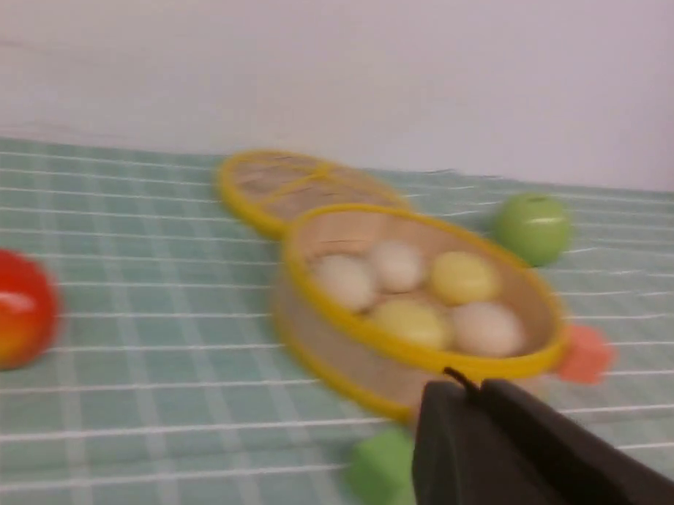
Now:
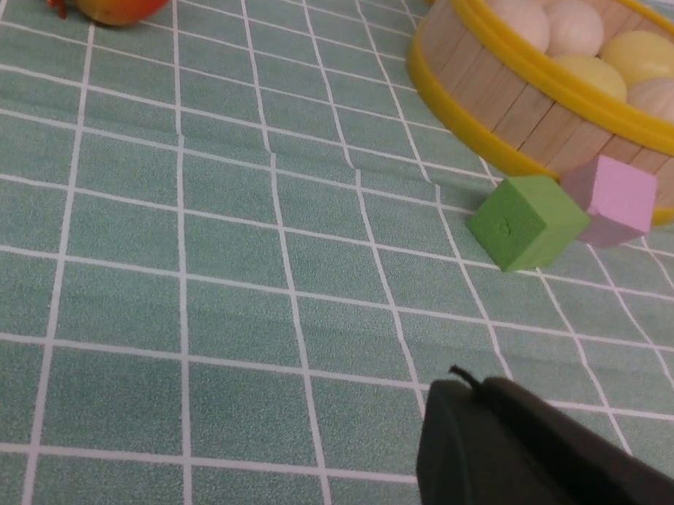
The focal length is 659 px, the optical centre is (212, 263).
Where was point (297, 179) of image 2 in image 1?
[191, 479]
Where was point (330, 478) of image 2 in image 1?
out of view
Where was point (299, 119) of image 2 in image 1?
[183, 411]
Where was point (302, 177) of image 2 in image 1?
[190, 476]
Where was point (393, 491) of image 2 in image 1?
out of view
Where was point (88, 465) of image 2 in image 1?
out of view
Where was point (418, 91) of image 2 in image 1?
[284, 346]
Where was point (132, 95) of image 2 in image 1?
[32, 434]
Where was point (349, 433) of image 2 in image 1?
out of view
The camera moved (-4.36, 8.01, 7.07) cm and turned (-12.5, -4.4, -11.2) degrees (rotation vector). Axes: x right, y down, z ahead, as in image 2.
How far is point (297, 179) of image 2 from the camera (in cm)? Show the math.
Same point in image 1: (191, 479)
Lens distortion: small
With the camera's turn undone = (191, 479) rotated by (12.5, 4.4, 11.2) degrees = (215, 326)
Disparity in y = 326 − 179 = 147 px
Pixels from centre = 326 − 263 = 63 px
Depth = (focal length × move down − pixels from centre × move ahead) / disparity = (659 × 8.01 − 63 × 7.07) / 147 = (5278.59 − 445.41) / 147 = 4833.18 / 147 = 32.9 cm
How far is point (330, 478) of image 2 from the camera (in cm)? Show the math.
Same point in image 1: out of view, so can't triangulate
Depth by eye ≈ 22.6 cm
